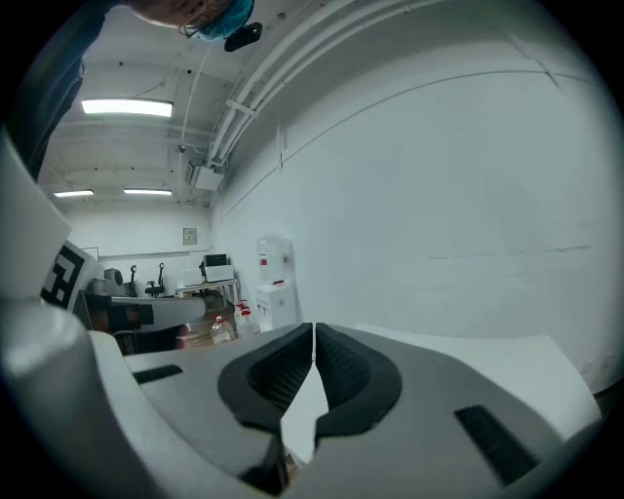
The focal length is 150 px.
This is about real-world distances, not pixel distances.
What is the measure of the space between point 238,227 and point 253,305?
1355mm

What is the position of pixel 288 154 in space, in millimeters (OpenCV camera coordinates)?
(-268, -1006, 1346)

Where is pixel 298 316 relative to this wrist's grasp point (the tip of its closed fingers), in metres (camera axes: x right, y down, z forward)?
(-0.143, 0.589, 1.276)

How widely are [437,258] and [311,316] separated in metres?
1.068

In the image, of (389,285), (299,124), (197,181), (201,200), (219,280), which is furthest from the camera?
(201,200)

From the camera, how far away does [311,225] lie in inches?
46.80

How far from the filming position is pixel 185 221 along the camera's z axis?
12.765ft

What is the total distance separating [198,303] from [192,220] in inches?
223.02

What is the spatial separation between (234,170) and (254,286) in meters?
2.296

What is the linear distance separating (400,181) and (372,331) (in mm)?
786

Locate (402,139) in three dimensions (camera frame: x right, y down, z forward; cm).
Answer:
(50.4, -64.1, 64.5)

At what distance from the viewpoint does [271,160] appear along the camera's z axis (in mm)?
1556

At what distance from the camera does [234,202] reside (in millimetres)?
2506

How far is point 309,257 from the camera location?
4.032 ft

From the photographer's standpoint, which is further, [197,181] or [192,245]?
[192,245]

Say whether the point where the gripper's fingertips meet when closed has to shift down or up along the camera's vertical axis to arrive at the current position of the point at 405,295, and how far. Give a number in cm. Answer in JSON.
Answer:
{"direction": "down", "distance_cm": 19.3}

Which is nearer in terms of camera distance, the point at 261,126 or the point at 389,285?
the point at 389,285

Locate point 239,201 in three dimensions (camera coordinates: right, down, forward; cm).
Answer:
(-129.4, -87.5, 231.5)

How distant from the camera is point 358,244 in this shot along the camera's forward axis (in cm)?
91.4

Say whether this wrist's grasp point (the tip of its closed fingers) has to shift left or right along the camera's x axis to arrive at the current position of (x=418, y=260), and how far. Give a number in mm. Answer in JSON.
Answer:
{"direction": "right", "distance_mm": 550}

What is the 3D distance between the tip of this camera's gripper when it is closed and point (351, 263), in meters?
0.888

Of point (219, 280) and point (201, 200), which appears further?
point (201, 200)

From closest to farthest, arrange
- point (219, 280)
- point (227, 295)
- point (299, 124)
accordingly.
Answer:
point (299, 124)
point (219, 280)
point (227, 295)

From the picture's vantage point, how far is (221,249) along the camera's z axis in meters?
3.362

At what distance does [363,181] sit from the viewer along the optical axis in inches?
33.48

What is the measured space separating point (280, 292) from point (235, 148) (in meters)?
3.132

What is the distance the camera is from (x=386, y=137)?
0.703 meters
